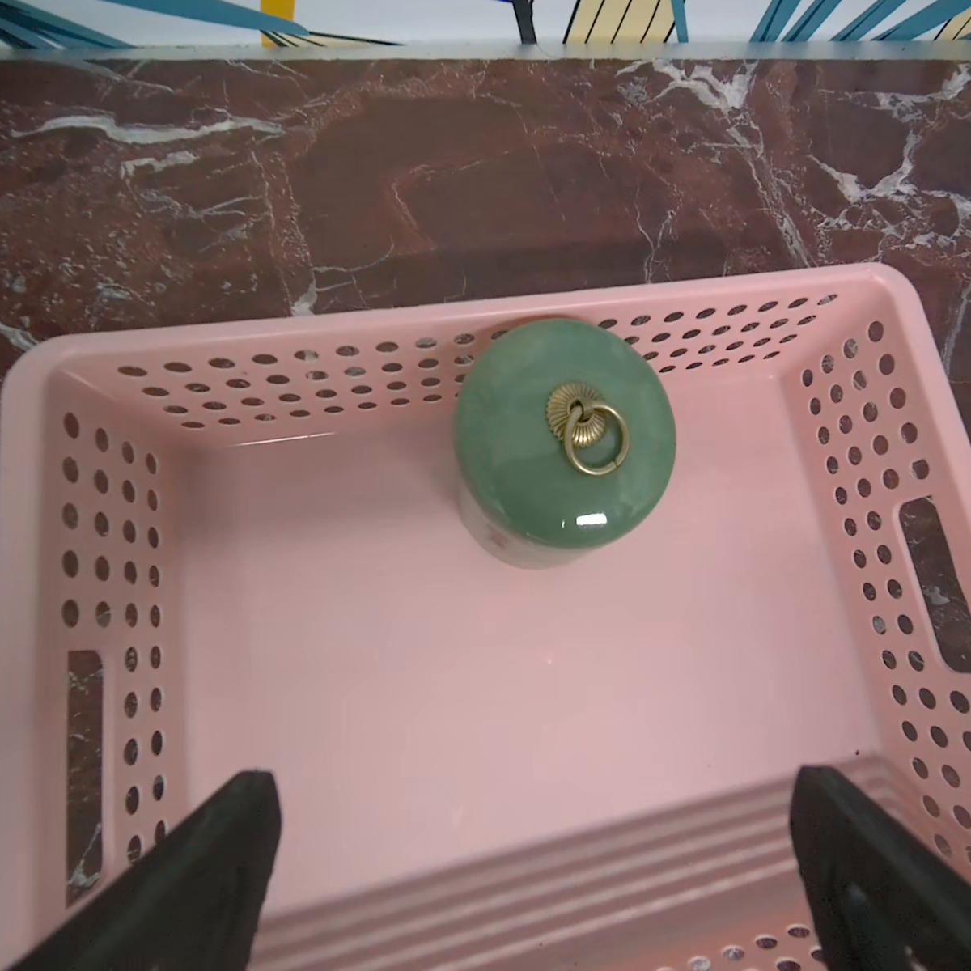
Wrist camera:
1. Width of the green tea canister greater than 10 cm? Format: JSON
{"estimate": false}
2. What is the depth value of the pink basket, in centimetres? Format: JSON
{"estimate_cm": 16.5}
3. If you measured straight from the green tea canister located at (565,438) to the pink basket located at (27,503) with a ruler, what would you get, in centimetres? Format: JSON
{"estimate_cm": 16.6}
